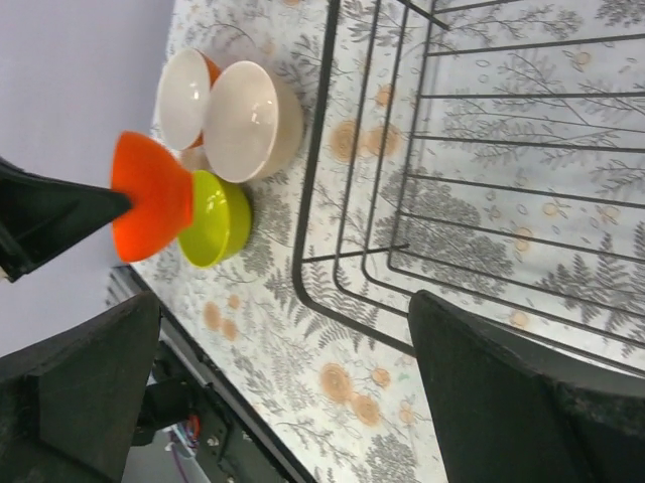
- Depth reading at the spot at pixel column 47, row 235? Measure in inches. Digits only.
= 11.4
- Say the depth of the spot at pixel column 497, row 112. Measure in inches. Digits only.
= 12.9
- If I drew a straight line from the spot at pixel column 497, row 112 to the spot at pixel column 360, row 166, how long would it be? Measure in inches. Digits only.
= 4.9
